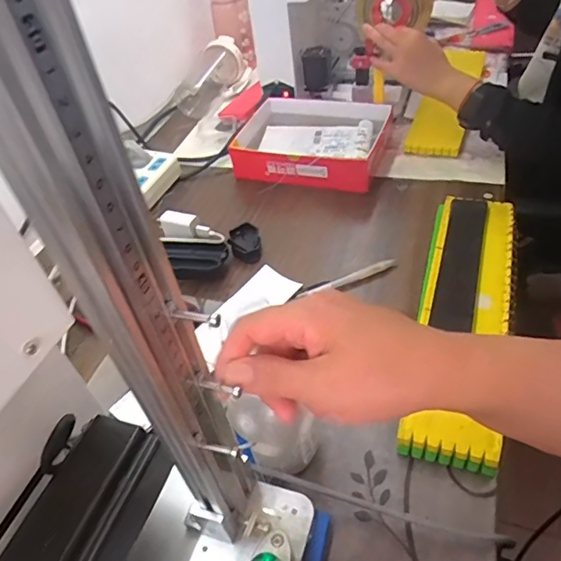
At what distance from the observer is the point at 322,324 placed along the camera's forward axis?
0.264 metres

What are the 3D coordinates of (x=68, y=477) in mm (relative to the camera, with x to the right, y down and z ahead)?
(-142, 132, 329)

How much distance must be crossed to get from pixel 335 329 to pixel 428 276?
30.0cm

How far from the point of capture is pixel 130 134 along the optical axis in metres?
0.807

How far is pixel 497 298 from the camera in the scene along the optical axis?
19.20 inches

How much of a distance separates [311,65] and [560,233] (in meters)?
0.457

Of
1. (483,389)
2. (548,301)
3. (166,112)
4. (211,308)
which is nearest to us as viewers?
(483,389)

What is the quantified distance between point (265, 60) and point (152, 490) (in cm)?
68.0

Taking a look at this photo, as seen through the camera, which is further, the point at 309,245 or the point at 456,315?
the point at 309,245

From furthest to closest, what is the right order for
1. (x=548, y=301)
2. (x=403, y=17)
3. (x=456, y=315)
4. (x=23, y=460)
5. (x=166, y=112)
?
(x=166, y=112)
(x=403, y=17)
(x=548, y=301)
(x=456, y=315)
(x=23, y=460)

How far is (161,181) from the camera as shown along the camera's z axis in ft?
2.398

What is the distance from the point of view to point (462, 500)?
38.7 cm

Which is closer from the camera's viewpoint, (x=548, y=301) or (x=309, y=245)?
(x=309, y=245)

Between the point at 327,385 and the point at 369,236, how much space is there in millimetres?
382

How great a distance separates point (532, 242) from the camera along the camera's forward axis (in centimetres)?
73.9

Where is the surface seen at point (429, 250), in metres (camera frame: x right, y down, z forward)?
(0.176, -0.036, 0.581)

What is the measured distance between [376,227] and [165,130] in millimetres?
489

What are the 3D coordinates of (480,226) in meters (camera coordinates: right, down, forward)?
(0.226, -0.060, 0.554)

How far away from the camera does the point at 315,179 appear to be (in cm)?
69.6

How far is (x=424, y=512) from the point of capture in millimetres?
385

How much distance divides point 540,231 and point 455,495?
0.466 meters

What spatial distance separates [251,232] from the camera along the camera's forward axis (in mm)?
623
